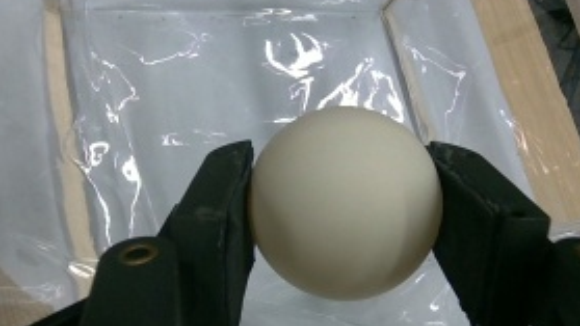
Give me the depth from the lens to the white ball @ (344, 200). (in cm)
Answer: Relative to the camera, the white ball @ (344, 200) sits at a depth of 8 cm.
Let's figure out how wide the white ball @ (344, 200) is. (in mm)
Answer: To grasp the white ball @ (344, 200), the gripper must open about 37 mm.
